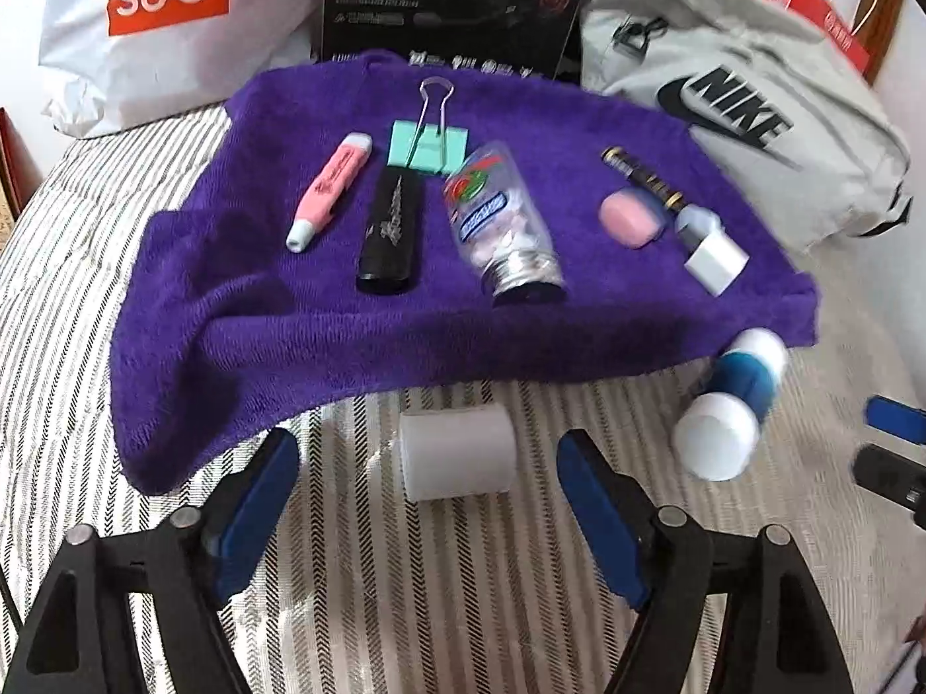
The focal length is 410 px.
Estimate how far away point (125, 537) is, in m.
0.06
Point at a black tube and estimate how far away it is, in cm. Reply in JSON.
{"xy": [392, 228], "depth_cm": 17.1}
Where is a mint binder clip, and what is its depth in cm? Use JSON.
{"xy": [426, 143], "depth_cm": 20.7}
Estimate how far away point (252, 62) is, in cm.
23.3
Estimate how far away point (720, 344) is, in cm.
16.6
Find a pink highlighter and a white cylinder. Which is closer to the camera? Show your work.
Pink highlighter: pixel (329, 189), depth: about 17.9 cm
White cylinder: pixel (458, 450), depth: about 12.0 cm
Comparison: 12.0 < 17.9
Closer to the camera: white cylinder
